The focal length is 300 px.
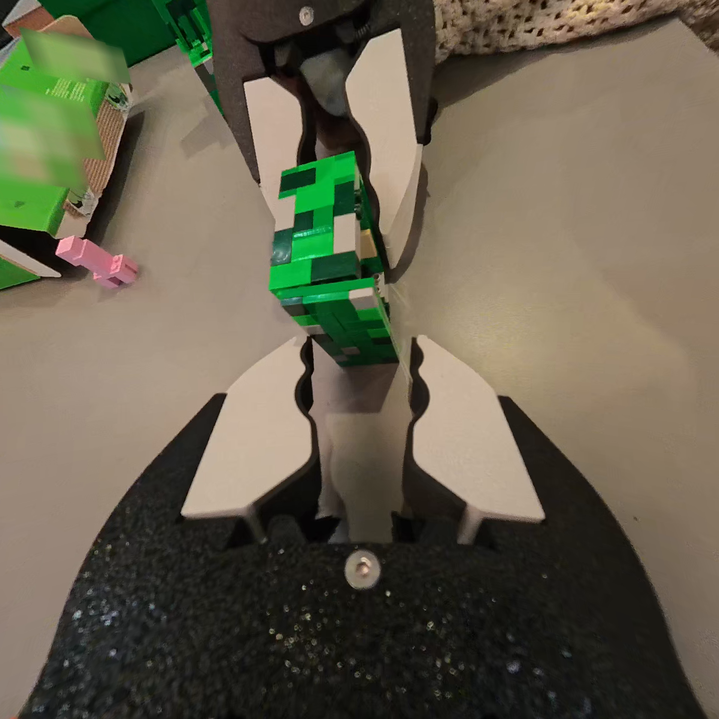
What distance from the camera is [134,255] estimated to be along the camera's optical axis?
243 millimetres

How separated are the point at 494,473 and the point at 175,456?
76 mm

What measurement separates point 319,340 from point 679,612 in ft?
0.502

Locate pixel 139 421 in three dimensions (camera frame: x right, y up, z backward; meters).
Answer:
(-0.133, -0.038, -0.182)

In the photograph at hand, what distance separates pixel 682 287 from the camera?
0.426 ft

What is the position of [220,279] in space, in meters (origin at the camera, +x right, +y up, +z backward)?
(-0.096, 0.055, -0.207)

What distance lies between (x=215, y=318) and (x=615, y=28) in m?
0.313

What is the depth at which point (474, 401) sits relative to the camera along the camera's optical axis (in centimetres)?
9.1

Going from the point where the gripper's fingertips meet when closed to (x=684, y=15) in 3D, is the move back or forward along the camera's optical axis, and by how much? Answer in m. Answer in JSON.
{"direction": "forward", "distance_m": 0.038}

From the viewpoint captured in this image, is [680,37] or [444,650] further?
[680,37]

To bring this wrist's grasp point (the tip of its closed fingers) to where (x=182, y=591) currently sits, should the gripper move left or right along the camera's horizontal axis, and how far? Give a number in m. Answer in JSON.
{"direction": "left", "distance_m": 0.028}

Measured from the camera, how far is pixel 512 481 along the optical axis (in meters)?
0.068

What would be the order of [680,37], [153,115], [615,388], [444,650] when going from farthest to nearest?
[153,115] > [680,37] > [615,388] > [444,650]

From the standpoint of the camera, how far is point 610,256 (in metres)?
0.143

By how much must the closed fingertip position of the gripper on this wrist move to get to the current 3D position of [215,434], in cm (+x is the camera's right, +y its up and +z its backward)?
(-3.8, -2.9, 6.5)

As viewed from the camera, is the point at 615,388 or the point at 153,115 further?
the point at 153,115

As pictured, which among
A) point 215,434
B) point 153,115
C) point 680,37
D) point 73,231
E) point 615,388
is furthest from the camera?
point 153,115

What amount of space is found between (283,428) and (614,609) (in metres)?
0.073

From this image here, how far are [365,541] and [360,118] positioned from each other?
0.605 feet

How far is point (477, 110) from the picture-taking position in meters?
0.199

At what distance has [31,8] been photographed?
48.4cm

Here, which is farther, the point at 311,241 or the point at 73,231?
the point at 73,231

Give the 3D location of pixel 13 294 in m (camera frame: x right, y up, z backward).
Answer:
(-0.309, 0.058, -0.269)

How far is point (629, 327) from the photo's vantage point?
0.130 meters

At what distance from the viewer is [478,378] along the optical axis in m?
0.100

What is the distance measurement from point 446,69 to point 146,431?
12.60 inches

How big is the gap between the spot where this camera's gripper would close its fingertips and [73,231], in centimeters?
26.2
